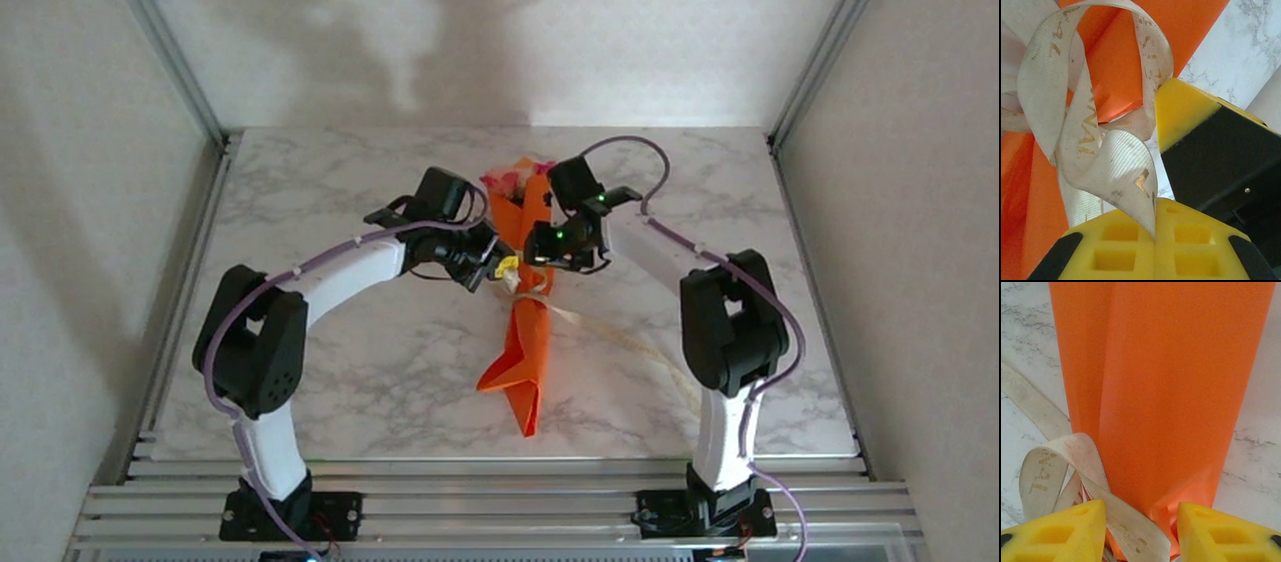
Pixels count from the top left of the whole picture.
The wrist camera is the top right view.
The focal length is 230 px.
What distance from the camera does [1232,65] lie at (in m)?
0.350

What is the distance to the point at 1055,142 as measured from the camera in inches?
3.76

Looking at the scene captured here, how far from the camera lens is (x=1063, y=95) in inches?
3.95

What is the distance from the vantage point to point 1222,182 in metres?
0.093

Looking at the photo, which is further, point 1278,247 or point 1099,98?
point 1099,98

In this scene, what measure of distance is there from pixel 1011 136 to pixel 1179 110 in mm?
103

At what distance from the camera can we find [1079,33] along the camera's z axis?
0.124m

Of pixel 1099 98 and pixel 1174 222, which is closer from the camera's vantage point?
pixel 1174 222

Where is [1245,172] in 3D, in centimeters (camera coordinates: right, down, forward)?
(4.2, 1.3, 9.0)

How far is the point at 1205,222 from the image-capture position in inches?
2.75

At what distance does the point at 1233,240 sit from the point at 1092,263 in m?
0.038

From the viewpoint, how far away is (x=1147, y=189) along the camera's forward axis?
7.1 centimetres

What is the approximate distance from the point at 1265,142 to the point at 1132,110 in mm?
84

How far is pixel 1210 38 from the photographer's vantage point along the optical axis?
0.862 feet

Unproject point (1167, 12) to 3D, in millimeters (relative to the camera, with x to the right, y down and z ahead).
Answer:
(16, -76, 134)

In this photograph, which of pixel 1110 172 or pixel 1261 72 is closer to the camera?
pixel 1110 172

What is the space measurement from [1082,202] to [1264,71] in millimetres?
511
